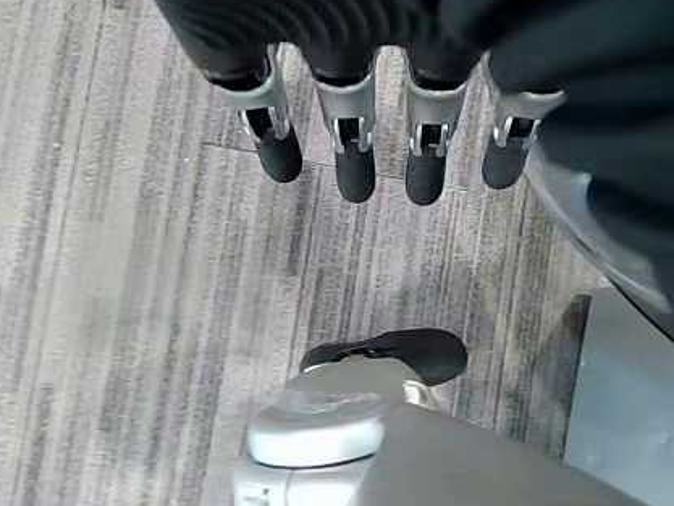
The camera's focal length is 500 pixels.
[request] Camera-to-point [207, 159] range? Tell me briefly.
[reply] Point [207, 159] has a depth from the camera of 546 mm.
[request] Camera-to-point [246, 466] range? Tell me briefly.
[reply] Point [246, 466] has a depth from the camera of 264 mm.
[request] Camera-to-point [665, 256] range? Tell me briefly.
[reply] Point [665, 256] has a depth from the camera of 68 mm.
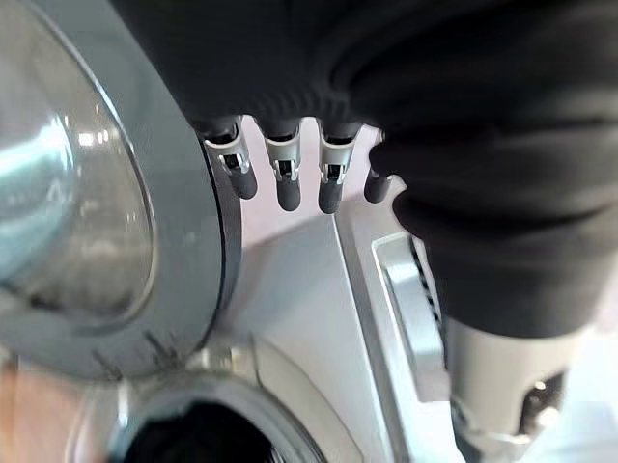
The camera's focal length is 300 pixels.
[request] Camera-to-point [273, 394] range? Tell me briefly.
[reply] Point [273, 394] has a depth from the camera of 294 mm.
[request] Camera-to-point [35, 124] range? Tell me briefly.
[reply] Point [35, 124] has a depth from the camera of 216 mm.
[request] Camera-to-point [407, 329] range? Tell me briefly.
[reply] Point [407, 329] has a depth from the camera of 249 mm.
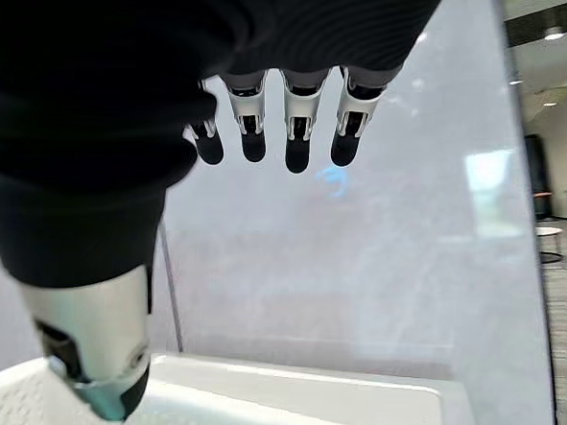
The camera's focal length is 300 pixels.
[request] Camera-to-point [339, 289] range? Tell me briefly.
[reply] Point [339, 289] has a depth from the camera of 548 mm.
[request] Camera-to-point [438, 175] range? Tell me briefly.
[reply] Point [438, 175] has a depth from the camera of 508 mm.
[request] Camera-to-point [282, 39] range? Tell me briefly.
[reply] Point [282, 39] has a depth from the camera of 78 mm.
